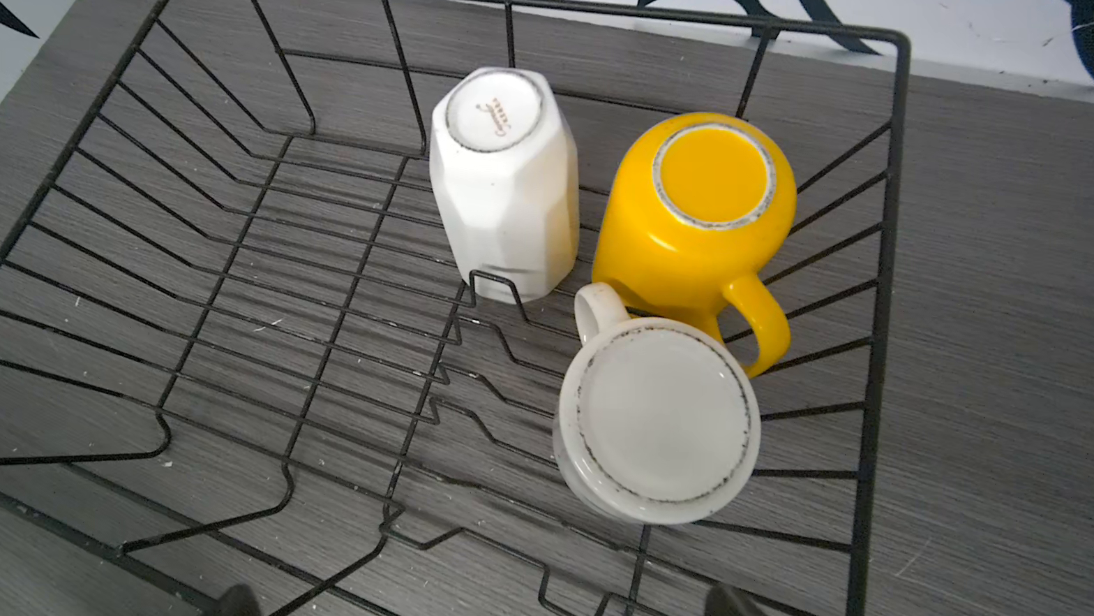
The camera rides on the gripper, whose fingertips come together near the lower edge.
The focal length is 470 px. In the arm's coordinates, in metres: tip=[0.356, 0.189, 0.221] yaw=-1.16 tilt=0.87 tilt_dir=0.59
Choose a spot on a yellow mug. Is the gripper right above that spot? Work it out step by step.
Yellow mug: pixel (702, 205)
Where the gripper would land: (545, 562)
Offset right in the image ≈ 0.083 m
Offset up in the image ≈ 0.137 m
Image right, in the arm's axes = (cos(yaw), sin(yaw)) = (cos(-1.16), sin(-1.16)) = (0.399, -0.917)
Image up, in the arm's axes = (-sin(yaw), cos(yaw)) = (0.917, 0.399)
Move = offset right * image right + offset up * image up = 0.083 * (0.399, -0.917) + 0.137 * (0.917, 0.399) = (0.159, -0.021) m
Target = tip + move = (0.356, 0.189) + (0.159, -0.021) = (0.515, 0.168) m
Distance to move = sqrt(0.159^2 + (-0.021)^2) = 0.160 m
Lined up (within 0.02 m)? 0.160 >= 0.02, so no
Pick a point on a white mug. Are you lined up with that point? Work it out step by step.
White mug: pixel (655, 432)
Where the gripper would land: (545, 562)
Offset right in the image ≈ 0.055 m
Offset up in the image ≈ 0.050 m
Image right, in the arm's axes = (cos(yaw), sin(yaw)) = (cos(-1.16), sin(-1.16)) = (0.399, -0.917)
Image up, in the arm's axes = (-sin(yaw), cos(yaw)) = (0.917, 0.399)
Move = offset right * image right + offset up * image up = 0.055 * (0.399, -0.917) + 0.050 * (0.917, 0.399) = (0.068, -0.030) m
Target = tip + move = (0.356, 0.189) + (0.068, -0.030) = (0.424, 0.159) m
Distance to move = sqrt(0.068^2 + (-0.030)^2) = 0.074 m
Lined up (within 0.02 m)? 0.074 >= 0.02, so no
